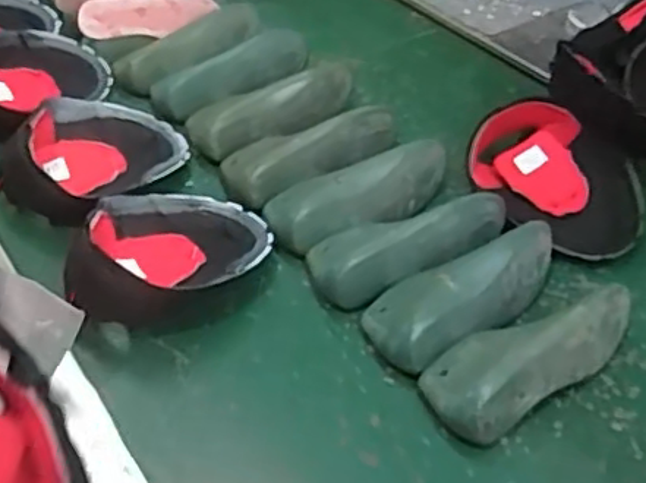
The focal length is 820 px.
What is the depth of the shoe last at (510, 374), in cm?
78.7
